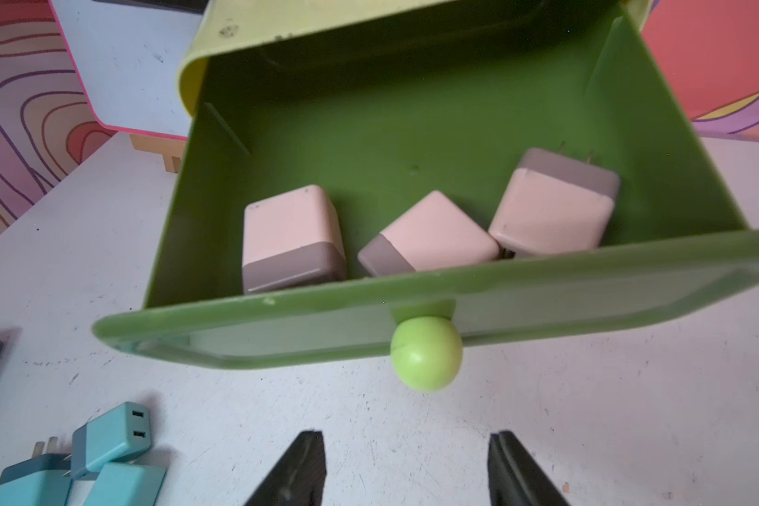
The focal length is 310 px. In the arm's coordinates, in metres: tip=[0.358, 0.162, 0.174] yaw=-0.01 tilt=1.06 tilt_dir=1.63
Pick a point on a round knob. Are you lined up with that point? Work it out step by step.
Round knob: at (426, 352)
Going straight down, the gripper lands at: (440, 477)
Gap right in the picture ~ 0.005 m (as if seen from straight overhead; perspective puts the point's pixel left of the landing spot)
Gap up in the picture ~ 0.022 m
Picture right, in the arm's axes = (cos(yaw), sin(yaw)) = (cos(-0.01), sin(-0.01)) = (1.000, -0.010)
Picture up, in the arm's axes = (-sin(yaw), cos(yaw)) = (0.010, 1.000)
Move = gap right * picture right + gap up * picture up = 0.005 * (1.000, -0.010) + 0.022 * (0.010, 1.000) = (0.005, 0.022) m
Target = tip + move = (0.358, 0.162) + (0.005, 0.022) = (0.363, 0.184) m
Distance to move = sqrt(0.005**2 + 0.022**2) = 0.023 m
Lined up (within 0.02 m)? 0.023 >= 0.02, so no
